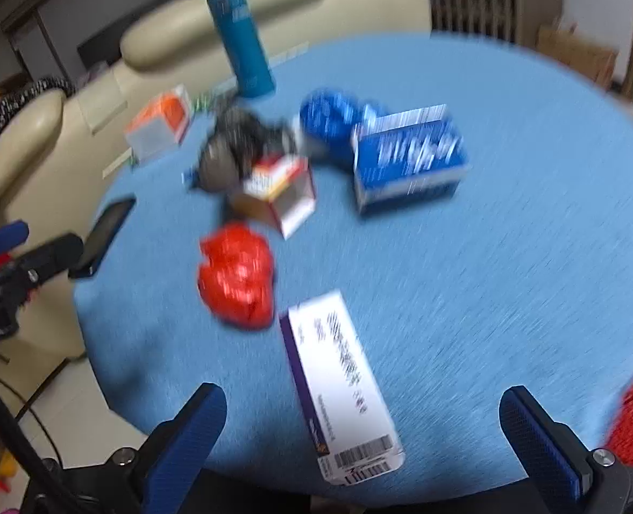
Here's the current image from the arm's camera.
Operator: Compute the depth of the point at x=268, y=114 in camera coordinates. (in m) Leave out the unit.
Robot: 0.468
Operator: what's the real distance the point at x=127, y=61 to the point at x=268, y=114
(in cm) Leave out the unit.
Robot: 47.7
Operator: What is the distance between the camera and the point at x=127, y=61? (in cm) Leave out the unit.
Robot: 59.1
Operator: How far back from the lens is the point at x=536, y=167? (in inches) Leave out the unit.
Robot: 10.1
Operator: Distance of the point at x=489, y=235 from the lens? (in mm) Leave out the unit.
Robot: 223
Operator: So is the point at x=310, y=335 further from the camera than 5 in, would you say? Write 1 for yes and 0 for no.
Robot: 1
